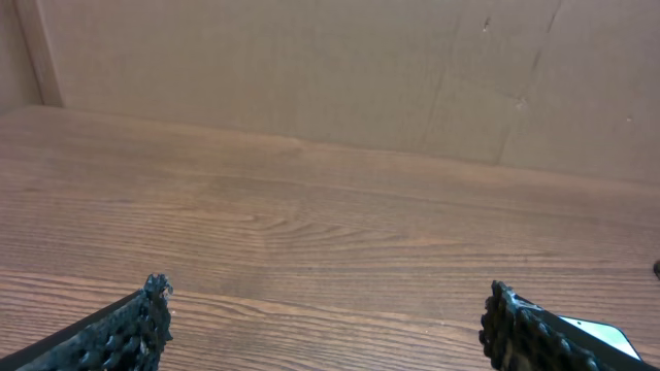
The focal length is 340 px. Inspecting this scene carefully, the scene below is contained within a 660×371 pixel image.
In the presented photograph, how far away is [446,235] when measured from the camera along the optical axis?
41.5 centimetres

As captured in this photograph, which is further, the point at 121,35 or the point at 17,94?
the point at 17,94

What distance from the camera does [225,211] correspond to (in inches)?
15.93

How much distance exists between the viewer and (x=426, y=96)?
58.0 centimetres

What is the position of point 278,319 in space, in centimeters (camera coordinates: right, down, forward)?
(-4.4, 11.3, 28.3)

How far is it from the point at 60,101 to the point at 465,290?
74.8cm

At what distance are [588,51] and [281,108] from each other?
1.687 ft

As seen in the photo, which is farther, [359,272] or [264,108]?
[264,108]

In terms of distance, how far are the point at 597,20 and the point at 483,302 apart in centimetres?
49.0

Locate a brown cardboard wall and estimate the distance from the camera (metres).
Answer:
(340, 71), 0.567 metres

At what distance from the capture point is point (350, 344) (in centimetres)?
27.0

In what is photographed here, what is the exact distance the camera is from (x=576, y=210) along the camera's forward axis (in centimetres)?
51.0

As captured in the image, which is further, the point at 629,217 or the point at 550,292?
the point at 629,217

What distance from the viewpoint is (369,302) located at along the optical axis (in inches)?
12.23

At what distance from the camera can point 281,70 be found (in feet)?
1.873

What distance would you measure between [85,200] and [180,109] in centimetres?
27.2

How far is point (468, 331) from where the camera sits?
0.967 feet

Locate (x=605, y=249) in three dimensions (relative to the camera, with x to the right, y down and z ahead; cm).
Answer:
(35.5, 8.2, 42.9)
